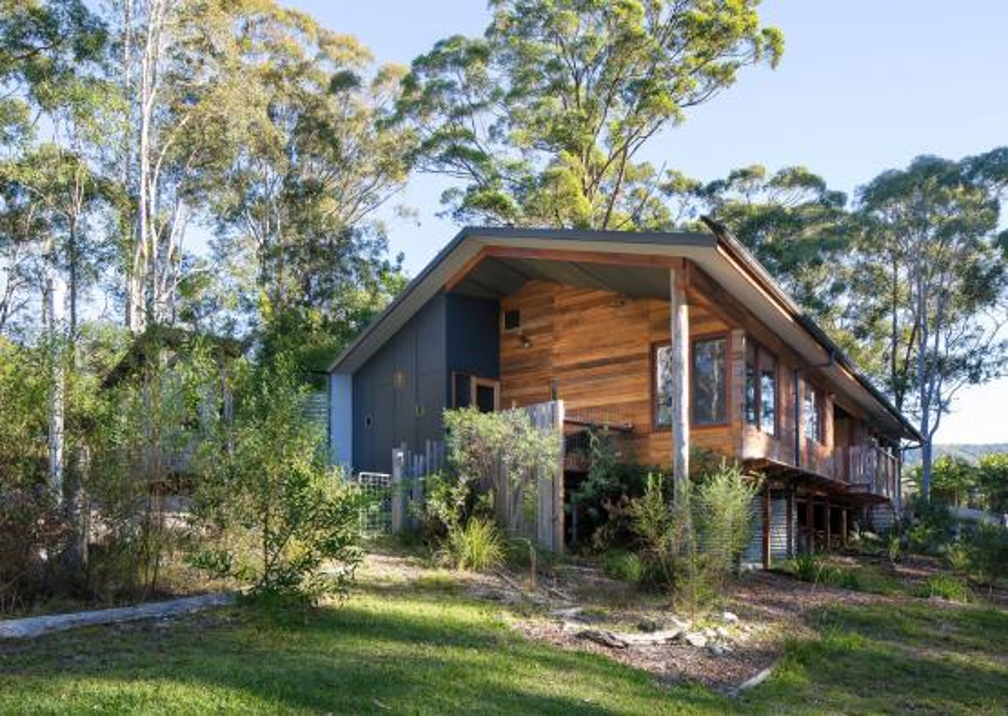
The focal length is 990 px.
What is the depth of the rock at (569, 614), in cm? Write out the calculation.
Edge pixels: (550, 614), (584, 609)
True size ≈ 33.1 cm
Apparent size = √((584 − 550)² + (614 − 609)²) = 34 px
Distance = focal length × true size / apparent size = 990 × 33.1 / 34 = 963.8 cm
